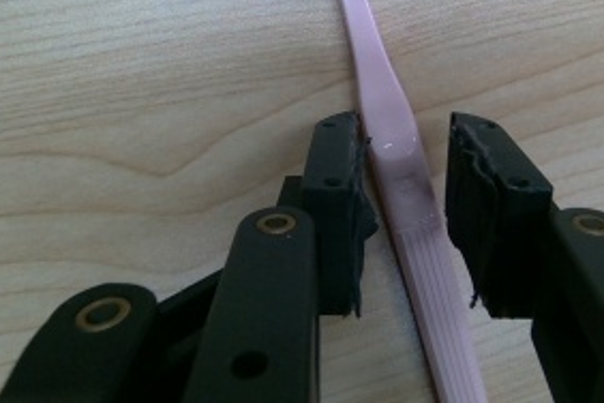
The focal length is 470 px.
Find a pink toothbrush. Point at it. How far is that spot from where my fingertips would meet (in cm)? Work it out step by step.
Where the fingertips would meet: at (400, 172), depth ≈ 11.2 cm
Pink toothbrush: at (386, 114), depth ≈ 10.7 cm
Forward = object depth - fingertip depth = 10.7 - 11.2 = -0.5 cm
Right of the fingertips ≈ -0.4 cm
Down from the fingertips ≈ -1.4 cm
Distance = sqrt(forward^2 + right^2 + down^2) = sqrt((-0.5)^2 + (-0.4)^2 + (-1.4)^2) = 1.5 cm
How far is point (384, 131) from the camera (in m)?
0.100
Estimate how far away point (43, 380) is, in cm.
4.8
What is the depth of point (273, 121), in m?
0.109
